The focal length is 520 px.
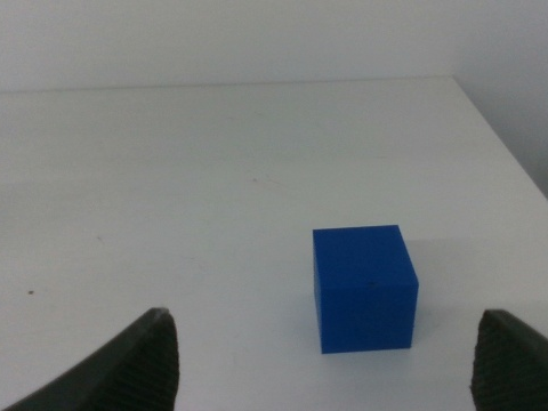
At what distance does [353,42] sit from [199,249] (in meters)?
0.357

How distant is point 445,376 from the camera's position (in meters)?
0.271

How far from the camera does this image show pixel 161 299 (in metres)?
0.330

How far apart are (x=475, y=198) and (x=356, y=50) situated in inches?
11.06

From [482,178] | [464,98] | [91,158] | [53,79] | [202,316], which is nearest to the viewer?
[202,316]

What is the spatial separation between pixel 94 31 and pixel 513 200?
1.593 ft

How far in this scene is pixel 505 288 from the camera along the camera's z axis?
0.319m

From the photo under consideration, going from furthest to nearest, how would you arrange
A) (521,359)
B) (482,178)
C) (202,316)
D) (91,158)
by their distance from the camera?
(91,158) > (482,178) > (202,316) > (521,359)

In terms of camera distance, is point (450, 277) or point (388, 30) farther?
point (388, 30)

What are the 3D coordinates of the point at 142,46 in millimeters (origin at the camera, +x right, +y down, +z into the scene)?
(-153, -185, 612)

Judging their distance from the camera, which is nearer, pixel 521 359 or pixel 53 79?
pixel 521 359

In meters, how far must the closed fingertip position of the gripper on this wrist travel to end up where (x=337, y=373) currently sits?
0.171

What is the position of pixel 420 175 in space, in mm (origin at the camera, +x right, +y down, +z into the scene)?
(125, -26, 434)

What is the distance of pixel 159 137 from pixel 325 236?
0.278m

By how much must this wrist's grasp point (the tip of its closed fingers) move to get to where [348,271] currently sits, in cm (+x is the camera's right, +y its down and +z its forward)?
(2.6, 0.3, 15.0)

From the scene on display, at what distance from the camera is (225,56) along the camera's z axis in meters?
0.615

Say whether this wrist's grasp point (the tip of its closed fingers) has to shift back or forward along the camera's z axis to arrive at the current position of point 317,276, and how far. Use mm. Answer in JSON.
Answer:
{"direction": "forward", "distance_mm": 154}

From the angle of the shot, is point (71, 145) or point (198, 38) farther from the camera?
point (198, 38)

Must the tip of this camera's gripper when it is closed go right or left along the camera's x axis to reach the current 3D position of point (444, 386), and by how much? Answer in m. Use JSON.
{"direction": "right", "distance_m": 0.076}

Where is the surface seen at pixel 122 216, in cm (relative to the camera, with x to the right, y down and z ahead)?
(-11.6, 0.8, 40.5)

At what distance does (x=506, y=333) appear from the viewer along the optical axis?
100mm

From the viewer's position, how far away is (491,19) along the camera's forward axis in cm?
58.9

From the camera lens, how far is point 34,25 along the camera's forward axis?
60.5cm

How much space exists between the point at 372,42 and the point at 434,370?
1.427ft

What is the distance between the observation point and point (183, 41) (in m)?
0.608

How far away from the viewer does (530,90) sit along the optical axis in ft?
2.077
